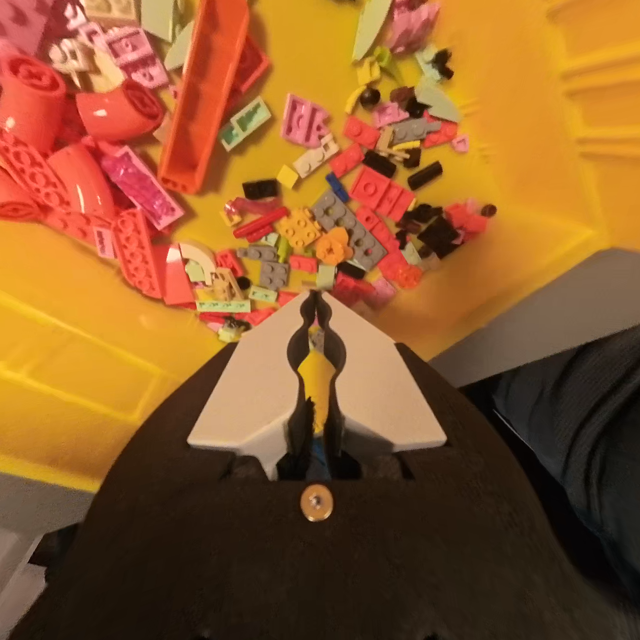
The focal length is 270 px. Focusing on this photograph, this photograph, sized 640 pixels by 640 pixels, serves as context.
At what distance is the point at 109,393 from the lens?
0.112m

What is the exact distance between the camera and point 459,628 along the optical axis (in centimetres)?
3.7

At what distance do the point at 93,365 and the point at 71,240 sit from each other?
0.236ft

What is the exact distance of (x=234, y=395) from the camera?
7.6 cm

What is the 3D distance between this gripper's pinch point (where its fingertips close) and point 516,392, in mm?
332

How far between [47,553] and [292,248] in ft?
8.297

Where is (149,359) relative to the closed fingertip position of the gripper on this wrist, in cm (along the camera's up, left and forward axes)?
(-3.5, 8.5, -1.8)

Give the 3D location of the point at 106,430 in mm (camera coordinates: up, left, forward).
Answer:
(-43, 83, 105)

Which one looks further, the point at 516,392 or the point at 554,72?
the point at 516,392

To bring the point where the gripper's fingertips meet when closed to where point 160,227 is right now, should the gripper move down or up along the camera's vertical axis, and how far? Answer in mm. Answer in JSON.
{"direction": "up", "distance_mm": 30}

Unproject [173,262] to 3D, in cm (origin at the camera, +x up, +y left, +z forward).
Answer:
(3.1, 7.9, 14.5)

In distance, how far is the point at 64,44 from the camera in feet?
0.323

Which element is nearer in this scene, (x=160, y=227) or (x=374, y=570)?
(x=374, y=570)

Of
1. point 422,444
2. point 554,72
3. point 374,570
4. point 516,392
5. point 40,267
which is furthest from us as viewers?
point 516,392

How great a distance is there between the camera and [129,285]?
149 mm

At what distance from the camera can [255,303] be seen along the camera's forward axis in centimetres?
17.2

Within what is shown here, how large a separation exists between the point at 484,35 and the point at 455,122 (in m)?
0.034

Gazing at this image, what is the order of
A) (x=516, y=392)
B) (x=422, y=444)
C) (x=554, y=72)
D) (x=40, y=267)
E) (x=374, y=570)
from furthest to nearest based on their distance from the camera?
1. (x=516, y=392)
2. (x=40, y=267)
3. (x=554, y=72)
4. (x=422, y=444)
5. (x=374, y=570)

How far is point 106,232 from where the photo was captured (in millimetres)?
132

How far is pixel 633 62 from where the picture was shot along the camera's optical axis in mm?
69

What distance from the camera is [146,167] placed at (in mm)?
119

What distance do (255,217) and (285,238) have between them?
0.062ft

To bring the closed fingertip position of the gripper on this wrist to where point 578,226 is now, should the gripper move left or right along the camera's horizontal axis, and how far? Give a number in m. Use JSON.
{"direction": "right", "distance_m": 0.119}

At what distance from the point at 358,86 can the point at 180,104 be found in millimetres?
74

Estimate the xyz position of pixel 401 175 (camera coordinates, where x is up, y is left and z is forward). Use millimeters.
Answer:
(76, -43, 141)

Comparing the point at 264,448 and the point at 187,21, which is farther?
the point at 187,21

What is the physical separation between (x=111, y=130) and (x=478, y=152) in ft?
0.548
